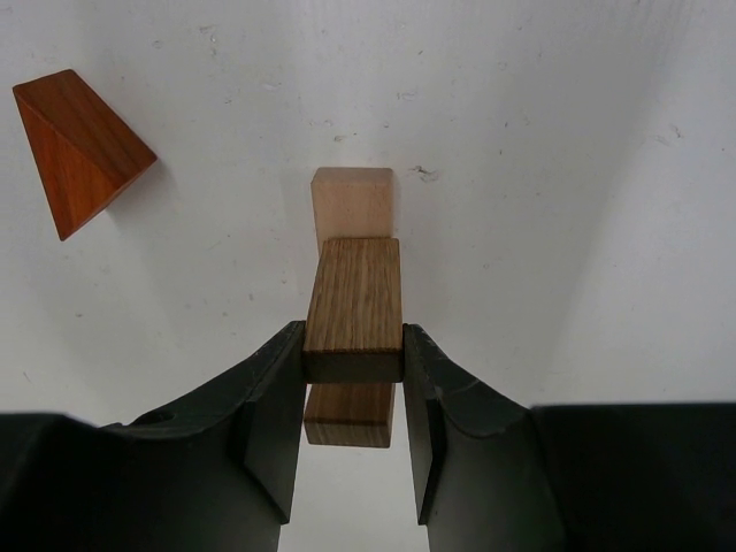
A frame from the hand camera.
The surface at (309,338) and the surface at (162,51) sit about 12 centimetres from each other.
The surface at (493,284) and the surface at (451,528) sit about 14 centimetres from each other.
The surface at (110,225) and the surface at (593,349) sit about 23 centimetres from each other.
